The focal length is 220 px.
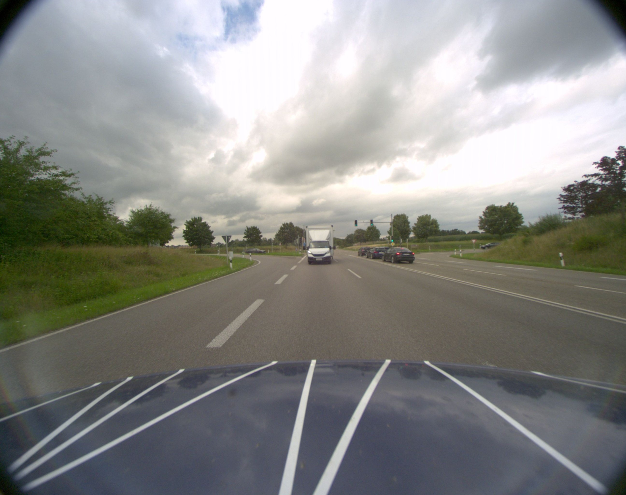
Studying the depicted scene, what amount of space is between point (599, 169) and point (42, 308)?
3639cm

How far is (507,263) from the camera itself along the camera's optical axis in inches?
758

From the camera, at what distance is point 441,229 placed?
224 ft

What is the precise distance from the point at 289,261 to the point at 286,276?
12.2 metres

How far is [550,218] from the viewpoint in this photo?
24.5 m

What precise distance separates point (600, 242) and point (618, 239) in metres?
0.97

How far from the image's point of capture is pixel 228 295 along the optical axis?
26.4 feet

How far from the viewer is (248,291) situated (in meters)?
8.53

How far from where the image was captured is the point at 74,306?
26.0 ft

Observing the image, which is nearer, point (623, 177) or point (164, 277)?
point (164, 277)

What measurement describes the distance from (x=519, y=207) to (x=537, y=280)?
64.3m

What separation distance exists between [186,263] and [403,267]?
17.8m

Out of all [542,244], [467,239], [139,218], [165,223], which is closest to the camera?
[542,244]

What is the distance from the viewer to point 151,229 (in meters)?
28.9

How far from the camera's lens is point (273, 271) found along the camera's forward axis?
15.4 m

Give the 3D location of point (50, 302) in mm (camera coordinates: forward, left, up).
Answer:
(7677, 9220, -1820)

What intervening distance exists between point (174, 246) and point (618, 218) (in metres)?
44.6

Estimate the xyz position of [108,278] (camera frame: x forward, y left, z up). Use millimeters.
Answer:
(10095, 9430, -1286)

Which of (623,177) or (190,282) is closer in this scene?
(190,282)

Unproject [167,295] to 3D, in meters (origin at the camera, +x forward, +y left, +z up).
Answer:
(8.29, 5.54, -1.71)

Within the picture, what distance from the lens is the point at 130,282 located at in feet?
37.0

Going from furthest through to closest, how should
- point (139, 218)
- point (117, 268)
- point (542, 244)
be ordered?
point (139, 218) → point (542, 244) → point (117, 268)

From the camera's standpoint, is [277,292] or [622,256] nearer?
[277,292]
